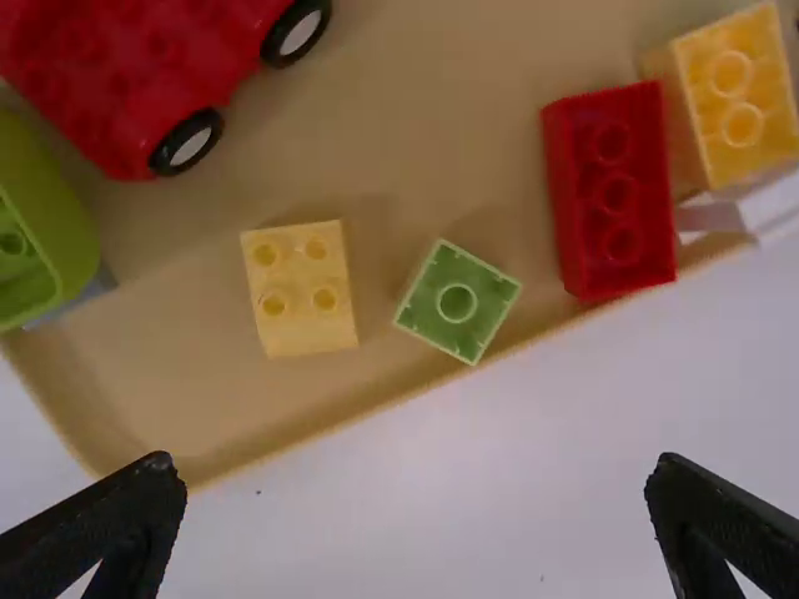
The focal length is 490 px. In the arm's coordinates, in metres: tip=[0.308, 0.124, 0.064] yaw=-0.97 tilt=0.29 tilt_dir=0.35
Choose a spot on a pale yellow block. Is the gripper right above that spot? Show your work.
Pale yellow block: pixel (300, 288)
Going straight down, the gripper lands at: (394, 350)
Gap right in the image ≈ -0.032 m
Gap up in the image ≈ 0.026 m
Image right, in the arm's axes = (cos(yaw), sin(yaw)) = (cos(-0.97), sin(-0.97)) = (0.565, -0.825)
Image up, in the arm's axes = (-sin(yaw), cos(yaw)) = (0.825, 0.565)
Move = gap right × image right + gap up × image up = -0.032 × (0.565, -0.825) + 0.026 × (0.825, 0.565) = (0.003, 0.041) m
Goal = tip + move = (0.308, 0.124) + (0.003, 0.041) = (0.311, 0.165) m
Distance to move = √(0.003² + 0.041²) = 0.041 m
Lined up (within 0.02 m)? 0.041 ≥ 0.02, so no
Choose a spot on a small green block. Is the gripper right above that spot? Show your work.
Small green block: pixel (456, 302)
Going straight down, the gripper lands at: (394, 350)
Gap right in the image ≈ 0.021 m
Gap up in the image ≈ 0.021 m
Image right, in the arm's axes = (cos(yaw), sin(yaw)) = (cos(-0.97), sin(-0.97)) = (0.565, -0.825)
Image up, in the arm's axes = (-sin(yaw), cos(yaw)) = (0.825, 0.565)
Move = gap right × image right + gap up × image up = 0.021 × (0.565, -0.825) + 0.021 × (0.825, 0.565) = (0.029, -0.005) m
Goal = tip + move = (0.308, 0.124) + (0.029, -0.005) = (0.337, 0.119) m
Distance to move = √(0.029² + (-0.005)²) = 0.029 m
Lined up (within 0.02 m)? 0.029 ≥ 0.02, so no
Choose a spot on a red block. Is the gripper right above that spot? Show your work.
Red block: pixel (613, 192)
Going straight down, the gripper lands at: (394, 350)
Gap right in the image ≈ 0.072 m
Gap up in the image ≈ 0.057 m
Image right, in the arm's axes = (cos(yaw), sin(yaw)) = (cos(-0.97), sin(-0.97)) = (0.565, -0.825)
Image up, in the arm's axes = (-sin(yaw), cos(yaw)) = (0.825, 0.565)
Move = gap right × image right + gap up × image up = 0.072 × (0.565, -0.825) + 0.057 × (0.825, 0.565) = (0.088, -0.027) m
Goal = tip + move = (0.308, 0.124) + (0.088, -0.027) = (0.396, 0.097) m
Distance to move = √(0.088² + (-0.027)²) = 0.092 m
Lined up (within 0.02 m)? 0.092 ≥ 0.02, so no
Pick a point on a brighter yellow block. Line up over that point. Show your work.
Brighter yellow block: pixel (737, 94)
Going straight down, the gripper lands at: (394, 350)
Gap right in the image ≈ 0.108 m
Gap up in the image ≈ 0.087 m
Image right, in the arm's axes = (cos(yaw), sin(yaw)) = (cos(-0.97), sin(-0.97)) = (0.565, -0.825)
Image up, in the arm's axes = (-sin(yaw), cos(yaw)) = (0.825, 0.565)
Move = gap right × image right + gap up × image up = 0.108 × (0.565, -0.825) + 0.087 × (0.825, 0.565) = (0.133, -0.040) m
Goal = tip + move = (0.308, 0.124) + (0.133, -0.040) = (0.441, 0.084) m
Distance to move = √(0.133² + (-0.040)²) = 0.139 m
Already lined up (within 0.02 m)? 0.139 ≥ 0.02, so no
